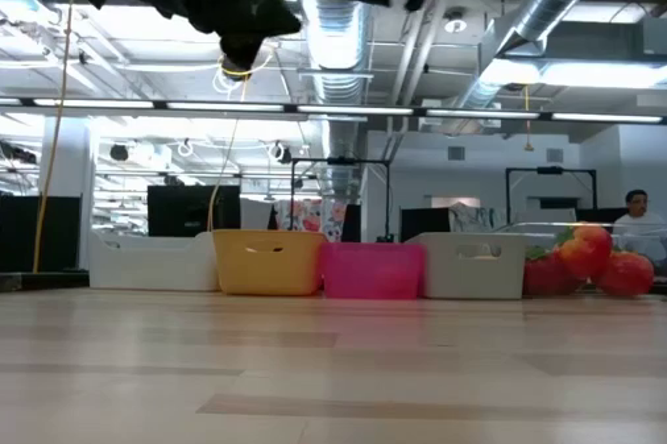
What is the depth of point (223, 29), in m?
0.420
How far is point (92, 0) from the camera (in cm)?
41.7
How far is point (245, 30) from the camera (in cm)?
40.0
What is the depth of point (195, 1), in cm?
39.9
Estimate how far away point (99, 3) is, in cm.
42.4
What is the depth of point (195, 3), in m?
0.400
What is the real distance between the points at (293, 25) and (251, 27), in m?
0.044
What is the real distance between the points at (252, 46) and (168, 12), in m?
0.092
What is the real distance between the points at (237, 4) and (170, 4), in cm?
6.8
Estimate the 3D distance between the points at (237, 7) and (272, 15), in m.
0.030
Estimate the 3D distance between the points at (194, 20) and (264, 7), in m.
0.075
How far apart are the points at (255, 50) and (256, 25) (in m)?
0.100
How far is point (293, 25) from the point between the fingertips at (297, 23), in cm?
0.7
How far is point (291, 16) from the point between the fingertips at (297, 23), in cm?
0.7
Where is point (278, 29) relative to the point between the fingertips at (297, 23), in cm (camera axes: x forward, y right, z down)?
0.4, -1.7, 0.4
